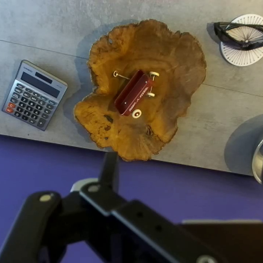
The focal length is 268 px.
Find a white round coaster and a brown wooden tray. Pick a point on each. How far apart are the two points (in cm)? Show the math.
White round coaster: at (241, 59), depth: about 57.4 cm
Brown wooden tray: at (146, 137), depth: about 62.6 cm
Gap in the image plane: about 26.3 cm
Depth gap = 62.6 - 57.4 = 5.2 cm
Total distance = sqrt(gap in the image plane^2 + depth gap^2) = sqrt(26.3^2 + 5.2^2) = 26.8 cm
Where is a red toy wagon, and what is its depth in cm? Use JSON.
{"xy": [134, 93], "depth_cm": 54.9}
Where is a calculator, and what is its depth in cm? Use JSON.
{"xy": [35, 96], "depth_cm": 58.5}
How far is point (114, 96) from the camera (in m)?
0.58
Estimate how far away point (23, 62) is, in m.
0.56
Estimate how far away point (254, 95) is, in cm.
62.6
